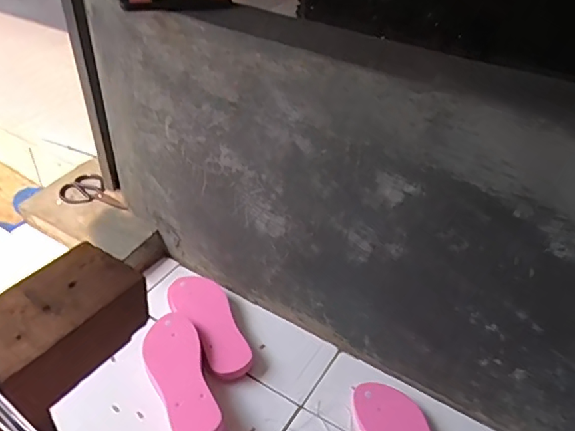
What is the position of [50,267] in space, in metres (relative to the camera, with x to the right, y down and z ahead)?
(-0.139, 0.031, 0.305)

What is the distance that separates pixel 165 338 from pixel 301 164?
38.8 cm

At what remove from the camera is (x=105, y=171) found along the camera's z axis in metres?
1.16

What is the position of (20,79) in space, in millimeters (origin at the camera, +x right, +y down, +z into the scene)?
(-703, -359, 1373)

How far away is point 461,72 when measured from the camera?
0.66 meters

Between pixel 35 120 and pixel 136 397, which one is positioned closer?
pixel 136 397

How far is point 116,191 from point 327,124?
63.2 centimetres

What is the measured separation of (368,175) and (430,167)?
0.306 ft

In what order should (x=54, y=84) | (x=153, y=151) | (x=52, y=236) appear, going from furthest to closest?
(x=54, y=84), (x=52, y=236), (x=153, y=151)

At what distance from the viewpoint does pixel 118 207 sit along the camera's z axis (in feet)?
3.71

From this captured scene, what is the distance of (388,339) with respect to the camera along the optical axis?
0.85m

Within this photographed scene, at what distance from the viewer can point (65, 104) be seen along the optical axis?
133.8 cm

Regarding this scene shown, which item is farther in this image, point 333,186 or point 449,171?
point 333,186

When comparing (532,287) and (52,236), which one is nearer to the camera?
(532,287)

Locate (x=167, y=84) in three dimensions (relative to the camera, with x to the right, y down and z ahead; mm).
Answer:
(-197, -215, 852)

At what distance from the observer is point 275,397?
2.853 feet

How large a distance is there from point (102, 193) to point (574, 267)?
0.94 metres

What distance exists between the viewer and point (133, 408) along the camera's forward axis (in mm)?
852

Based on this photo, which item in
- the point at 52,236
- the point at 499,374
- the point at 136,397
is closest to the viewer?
the point at 499,374

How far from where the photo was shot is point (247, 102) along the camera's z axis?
0.78m

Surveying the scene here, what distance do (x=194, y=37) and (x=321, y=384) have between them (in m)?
0.60

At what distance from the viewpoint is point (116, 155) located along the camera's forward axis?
1.05 meters

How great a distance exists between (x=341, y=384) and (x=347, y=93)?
493 mm
